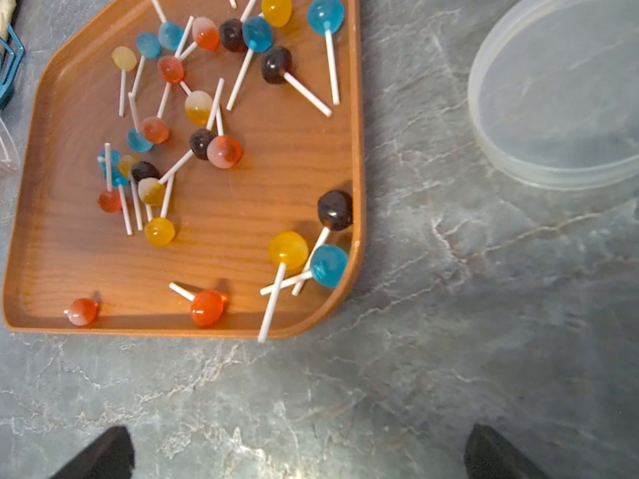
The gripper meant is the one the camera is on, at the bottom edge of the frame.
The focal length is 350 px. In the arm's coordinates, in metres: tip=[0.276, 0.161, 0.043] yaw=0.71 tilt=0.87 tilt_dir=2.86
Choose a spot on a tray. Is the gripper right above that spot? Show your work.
Tray: at (66, 261)
Going straight down, the gripper lands at: (347, 427)
Gap right in the picture ≈ -0.217 m
Gap up in the picture ≈ 0.077 m
Picture right, in the arm's axes = (cos(yaw), sin(yaw)) = (cos(0.71), sin(0.71)) = (0.758, 0.652)
Picture up, in the arm's axes = (-sin(yaw), cos(yaw)) = (-0.652, 0.758)
Move = gap right × picture right + gap up × picture up = -0.217 × (0.758, 0.652) + 0.077 × (-0.652, 0.758) = (-0.215, -0.083) m
Goal = tip + move = (0.276, 0.161) + (-0.215, -0.083) = (0.061, 0.078) m
Distance to move = √((-0.215)² + (-0.083)²) = 0.230 m
Lined up (within 0.02 m)? 0.230 ≥ 0.02, so no
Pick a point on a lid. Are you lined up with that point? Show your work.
Lid: at (603, 75)
Going straight down, the gripper lands at: (347, 427)
Gap right in the picture ≈ 0.082 m
Gap up in the picture ≈ 0.096 m
Picture right, in the arm's axes = (cos(yaw), sin(yaw)) = (cos(0.71), sin(0.71)) = (0.758, 0.652)
Picture up, in the arm's axes = (-sin(yaw), cos(yaw)) = (-0.652, 0.758)
Move = gap right × picture right + gap up × picture up = 0.082 × (0.758, 0.652) + 0.096 × (-0.652, 0.758) = (0.000, 0.126) m
Goal = tip + move = (0.276, 0.161) + (0.000, 0.126) = (0.276, 0.287) m
Distance to move = √(0.000² + 0.126²) = 0.126 m
Lined up (within 0.02 m)? 0.126 ≥ 0.02, so no
